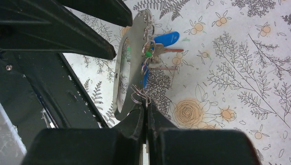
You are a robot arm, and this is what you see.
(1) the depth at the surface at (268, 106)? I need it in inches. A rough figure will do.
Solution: 8
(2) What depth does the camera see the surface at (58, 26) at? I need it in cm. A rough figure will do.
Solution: 8
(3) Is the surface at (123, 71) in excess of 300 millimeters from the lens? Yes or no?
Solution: No.
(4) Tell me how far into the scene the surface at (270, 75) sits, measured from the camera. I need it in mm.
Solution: 205
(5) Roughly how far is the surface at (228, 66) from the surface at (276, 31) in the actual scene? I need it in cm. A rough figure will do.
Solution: 8
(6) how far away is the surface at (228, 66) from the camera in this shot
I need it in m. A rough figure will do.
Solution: 0.21
